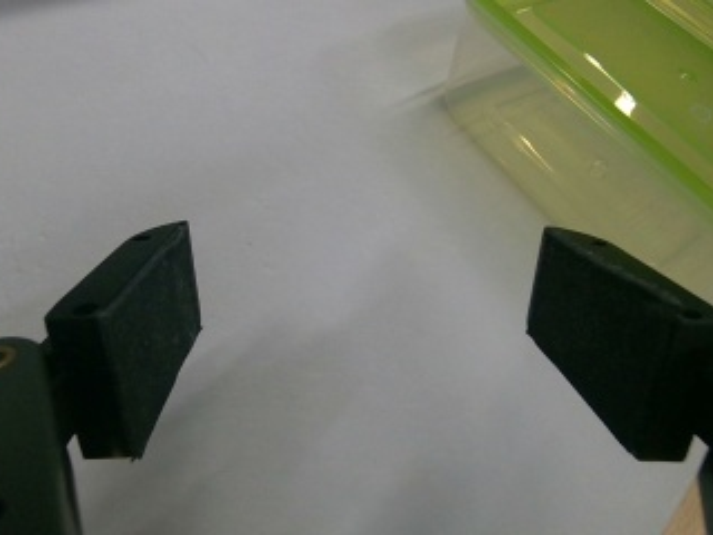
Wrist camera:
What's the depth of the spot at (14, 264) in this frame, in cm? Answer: about 12.3 cm
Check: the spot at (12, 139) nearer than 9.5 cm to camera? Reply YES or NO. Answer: NO
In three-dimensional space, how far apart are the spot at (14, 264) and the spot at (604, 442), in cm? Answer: about 17.2 cm
